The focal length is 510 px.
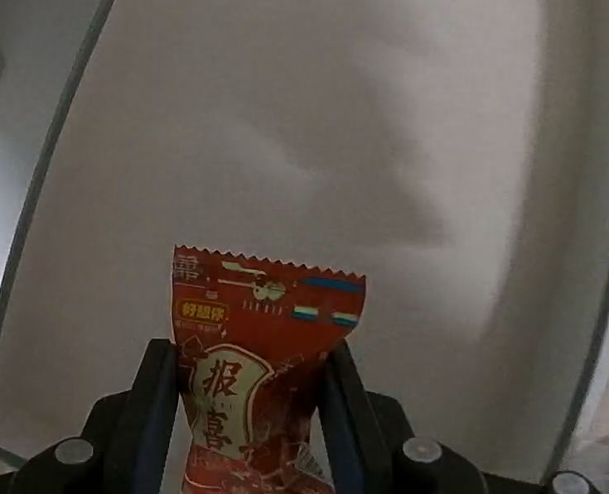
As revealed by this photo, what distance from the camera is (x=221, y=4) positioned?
18.7 centimetres

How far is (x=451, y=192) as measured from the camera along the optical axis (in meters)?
0.19

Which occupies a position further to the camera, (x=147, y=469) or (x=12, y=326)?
(x=12, y=326)

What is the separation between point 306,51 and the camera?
0.19 m

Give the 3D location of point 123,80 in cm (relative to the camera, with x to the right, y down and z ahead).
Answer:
(-6.8, -6.4, 17.9)

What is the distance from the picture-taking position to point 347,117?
0.19 meters

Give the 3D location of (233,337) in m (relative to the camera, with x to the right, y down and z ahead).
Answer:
(-0.015, 0.019, 0.107)

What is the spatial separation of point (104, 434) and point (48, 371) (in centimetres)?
11.2

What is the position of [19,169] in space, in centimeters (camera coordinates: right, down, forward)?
(-45.6, -12.4, 72.3)

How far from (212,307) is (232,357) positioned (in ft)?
0.04

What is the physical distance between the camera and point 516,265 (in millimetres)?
196

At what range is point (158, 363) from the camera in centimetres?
10.2

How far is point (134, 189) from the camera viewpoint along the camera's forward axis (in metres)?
0.18

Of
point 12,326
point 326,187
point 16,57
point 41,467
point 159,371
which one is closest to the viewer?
point 41,467

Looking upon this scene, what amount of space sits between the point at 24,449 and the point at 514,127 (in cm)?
23.8

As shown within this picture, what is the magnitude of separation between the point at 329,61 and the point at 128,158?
8.7cm

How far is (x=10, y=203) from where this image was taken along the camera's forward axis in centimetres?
72.0

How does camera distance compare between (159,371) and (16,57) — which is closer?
(159,371)

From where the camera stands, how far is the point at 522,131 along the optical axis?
203 mm

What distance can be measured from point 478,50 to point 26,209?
0.625 ft

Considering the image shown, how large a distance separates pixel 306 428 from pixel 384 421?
0.083ft

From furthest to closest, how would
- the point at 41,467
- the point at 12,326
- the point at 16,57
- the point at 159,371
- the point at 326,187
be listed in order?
the point at 16,57, the point at 326,187, the point at 12,326, the point at 159,371, the point at 41,467

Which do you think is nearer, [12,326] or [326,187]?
[12,326]
